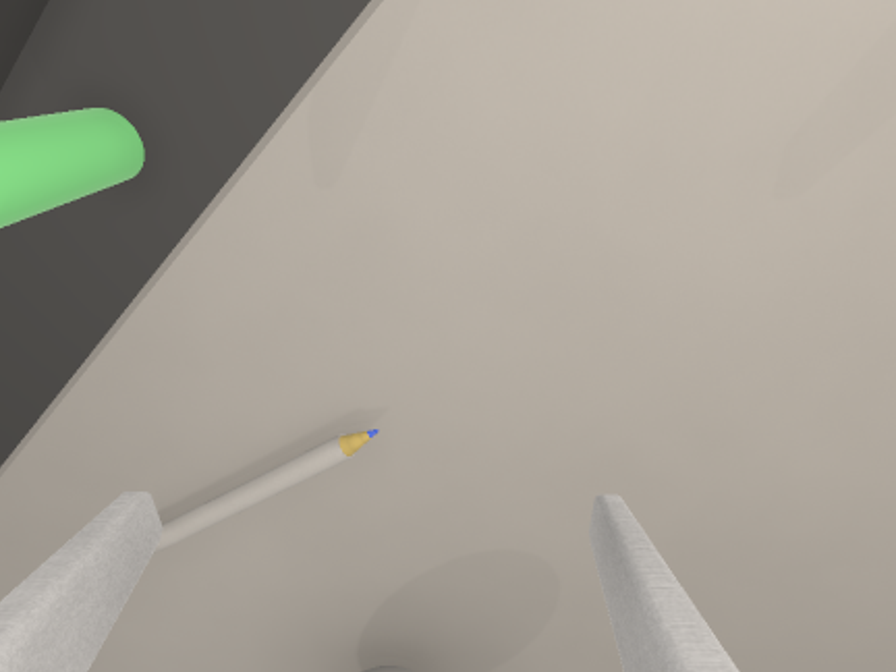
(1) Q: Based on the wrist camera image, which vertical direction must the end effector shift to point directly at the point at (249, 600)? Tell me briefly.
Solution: Down, in the image.
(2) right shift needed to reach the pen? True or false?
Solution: False.
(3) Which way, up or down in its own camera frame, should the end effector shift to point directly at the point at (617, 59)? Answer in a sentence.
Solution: It's up.
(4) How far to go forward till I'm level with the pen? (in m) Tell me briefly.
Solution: Approximately 0.037m.
